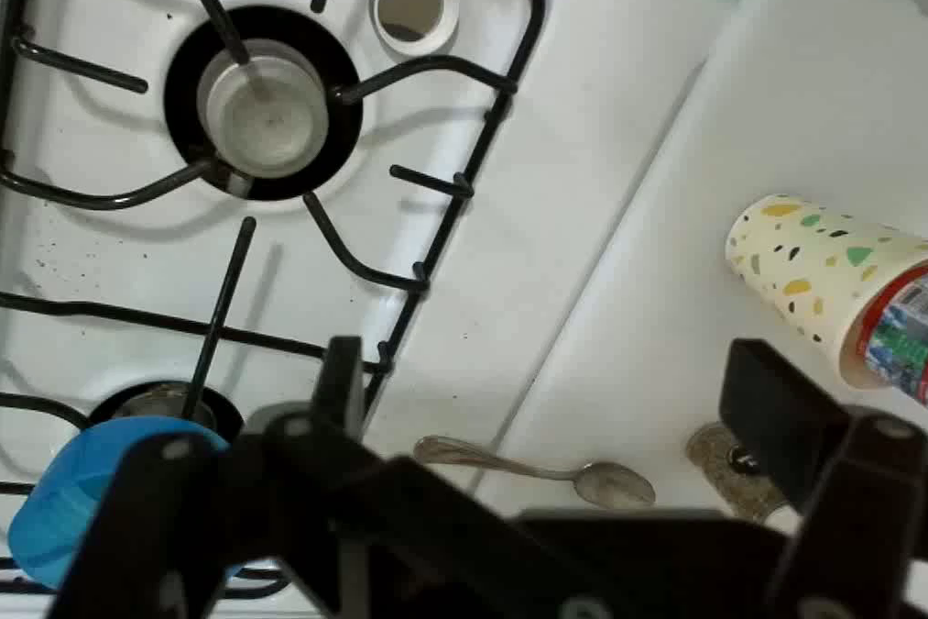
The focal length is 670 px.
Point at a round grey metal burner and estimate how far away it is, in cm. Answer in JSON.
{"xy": [259, 99], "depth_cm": 33.2}
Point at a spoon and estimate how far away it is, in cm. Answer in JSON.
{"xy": [605, 482], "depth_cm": 50.9}
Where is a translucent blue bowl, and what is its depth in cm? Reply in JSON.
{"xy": [52, 519], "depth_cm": 32.2}
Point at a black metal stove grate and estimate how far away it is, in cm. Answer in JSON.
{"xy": [16, 44], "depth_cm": 29.6}
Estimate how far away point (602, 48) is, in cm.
36.7
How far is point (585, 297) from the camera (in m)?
0.440
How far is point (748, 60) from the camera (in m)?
0.389
